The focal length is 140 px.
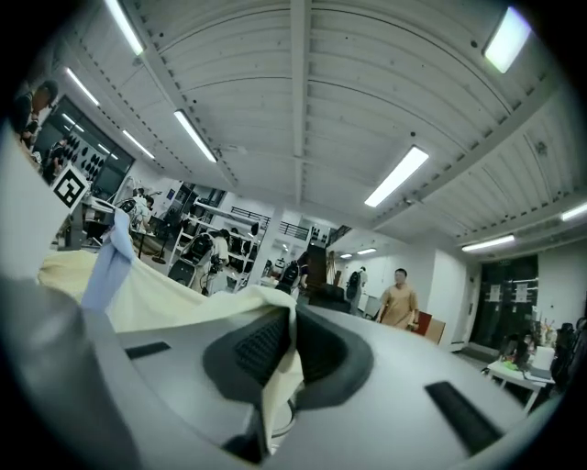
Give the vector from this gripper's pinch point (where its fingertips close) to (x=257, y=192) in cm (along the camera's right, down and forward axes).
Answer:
(-107.1, -129.2, 351.7)

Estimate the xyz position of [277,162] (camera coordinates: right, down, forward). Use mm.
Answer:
(-358, -1422, 2405)

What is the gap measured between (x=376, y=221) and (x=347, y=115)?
254.6cm

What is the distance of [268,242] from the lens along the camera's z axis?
3326mm

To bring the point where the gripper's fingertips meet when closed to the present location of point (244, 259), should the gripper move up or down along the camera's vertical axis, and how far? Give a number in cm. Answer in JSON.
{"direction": "down", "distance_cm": 39.3}

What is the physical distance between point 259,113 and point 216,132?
3.493 feet

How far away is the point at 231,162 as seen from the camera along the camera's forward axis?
108.93 inches

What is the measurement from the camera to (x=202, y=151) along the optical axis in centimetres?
257.1

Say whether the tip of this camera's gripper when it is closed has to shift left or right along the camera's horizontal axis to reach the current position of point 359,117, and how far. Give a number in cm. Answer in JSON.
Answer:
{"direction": "right", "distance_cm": 70.7}

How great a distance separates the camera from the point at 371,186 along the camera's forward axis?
7.156 feet

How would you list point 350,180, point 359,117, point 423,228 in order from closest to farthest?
1. point 359,117
2. point 350,180
3. point 423,228

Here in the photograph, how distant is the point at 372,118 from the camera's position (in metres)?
1.120

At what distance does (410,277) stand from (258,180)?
455.9cm

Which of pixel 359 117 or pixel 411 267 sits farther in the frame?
pixel 411 267

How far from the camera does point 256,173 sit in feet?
9.699

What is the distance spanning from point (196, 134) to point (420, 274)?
5.170 meters

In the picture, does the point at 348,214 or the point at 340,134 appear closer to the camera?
the point at 340,134

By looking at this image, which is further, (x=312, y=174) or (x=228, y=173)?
(x=228, y=173)

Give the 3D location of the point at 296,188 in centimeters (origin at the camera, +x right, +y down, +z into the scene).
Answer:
(0.7, -101.1, 277.4)

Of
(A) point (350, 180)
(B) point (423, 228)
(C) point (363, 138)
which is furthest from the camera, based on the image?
(B) point (423, 228)

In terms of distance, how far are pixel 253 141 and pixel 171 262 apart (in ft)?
10.914

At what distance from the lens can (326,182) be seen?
8.331 feet

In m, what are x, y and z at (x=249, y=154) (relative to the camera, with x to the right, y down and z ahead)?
(-0.925, -1.614, 2.384)

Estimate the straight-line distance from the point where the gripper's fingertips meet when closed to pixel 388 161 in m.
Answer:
2.227

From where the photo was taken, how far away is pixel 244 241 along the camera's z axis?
2803 mm

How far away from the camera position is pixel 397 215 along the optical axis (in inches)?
90.18

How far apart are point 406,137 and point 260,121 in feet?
6.301
